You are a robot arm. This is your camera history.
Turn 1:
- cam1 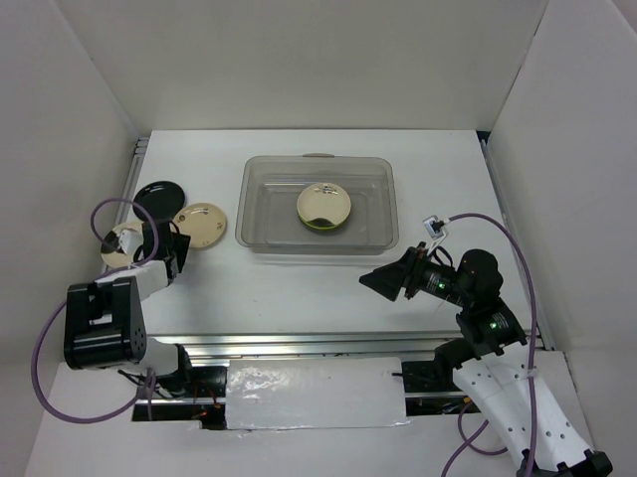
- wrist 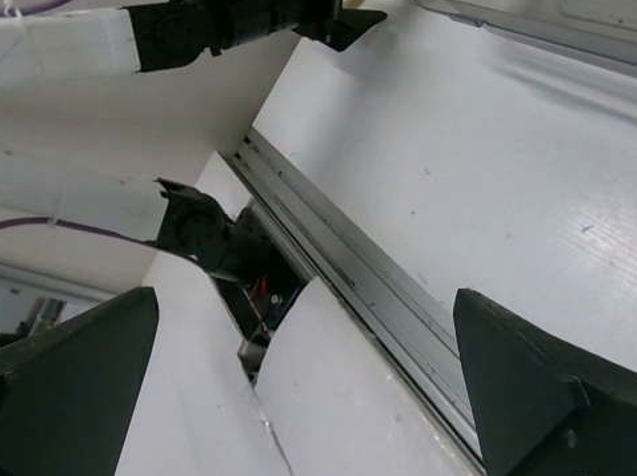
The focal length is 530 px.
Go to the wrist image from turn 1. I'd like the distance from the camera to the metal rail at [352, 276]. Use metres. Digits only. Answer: 0.517
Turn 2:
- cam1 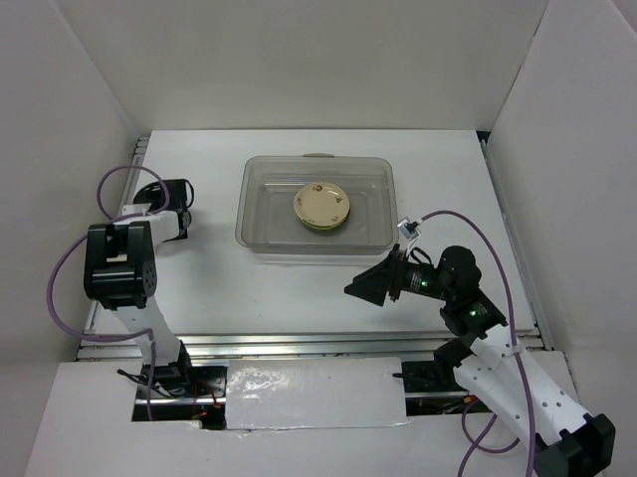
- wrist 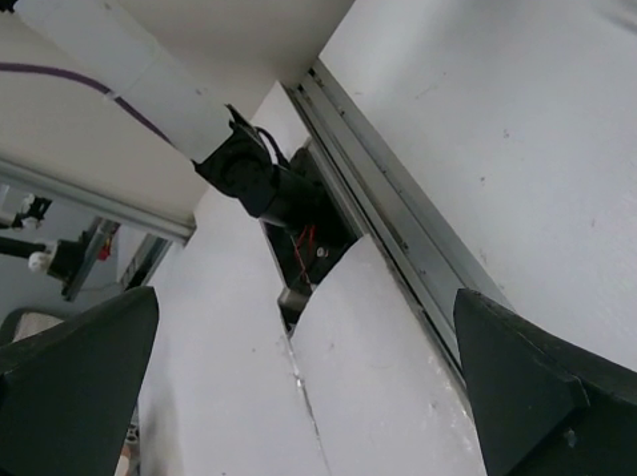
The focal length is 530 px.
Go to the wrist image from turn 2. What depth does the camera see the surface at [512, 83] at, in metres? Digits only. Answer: 0.426
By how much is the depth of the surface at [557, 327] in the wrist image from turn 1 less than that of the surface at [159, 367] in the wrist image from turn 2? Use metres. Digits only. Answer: 0.491
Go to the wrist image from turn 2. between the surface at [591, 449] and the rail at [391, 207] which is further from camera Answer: rail at [391, 207]
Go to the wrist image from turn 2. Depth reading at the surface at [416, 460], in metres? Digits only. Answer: 0.374
